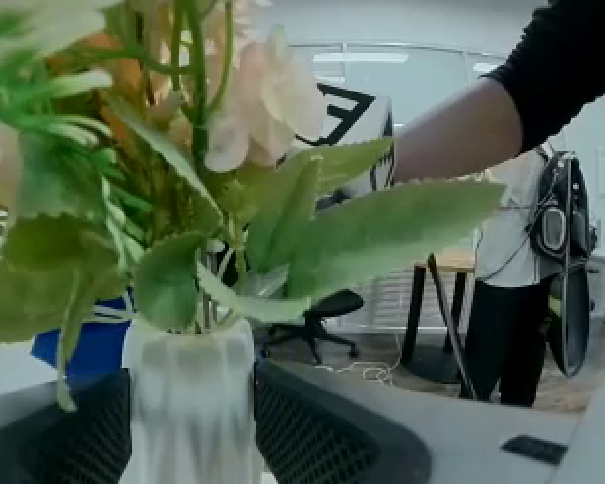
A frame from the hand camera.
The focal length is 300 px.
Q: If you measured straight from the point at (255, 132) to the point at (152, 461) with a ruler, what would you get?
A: 10.7 cm
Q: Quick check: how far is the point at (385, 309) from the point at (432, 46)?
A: 198.6 cm
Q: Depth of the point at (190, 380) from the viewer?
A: 8.0 cm
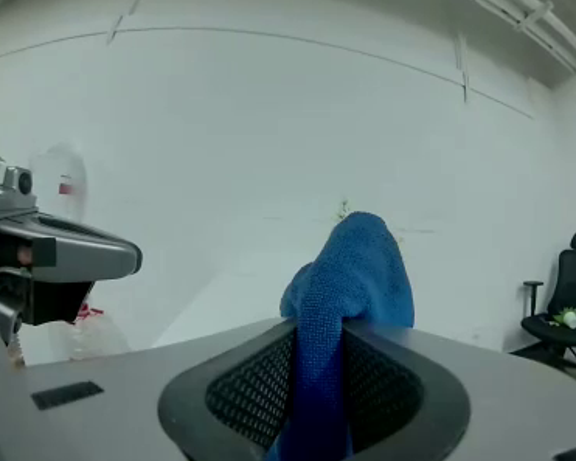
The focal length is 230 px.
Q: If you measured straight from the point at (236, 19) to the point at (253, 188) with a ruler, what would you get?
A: 103.5 cm
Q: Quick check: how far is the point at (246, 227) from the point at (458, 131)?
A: 142.7 cm
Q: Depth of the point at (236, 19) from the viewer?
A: 107.0 cm
